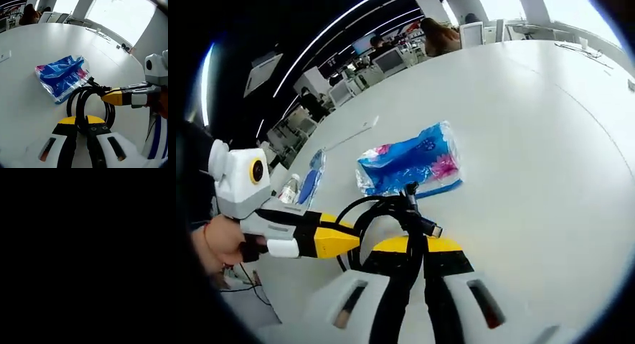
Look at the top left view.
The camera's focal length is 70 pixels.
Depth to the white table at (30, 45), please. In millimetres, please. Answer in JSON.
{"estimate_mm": 216}
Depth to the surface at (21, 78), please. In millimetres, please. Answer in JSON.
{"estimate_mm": 133}
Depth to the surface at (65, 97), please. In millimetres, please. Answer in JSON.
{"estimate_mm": 153}
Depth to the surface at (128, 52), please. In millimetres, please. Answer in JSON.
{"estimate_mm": 1038}
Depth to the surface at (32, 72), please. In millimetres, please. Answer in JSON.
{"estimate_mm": 158}
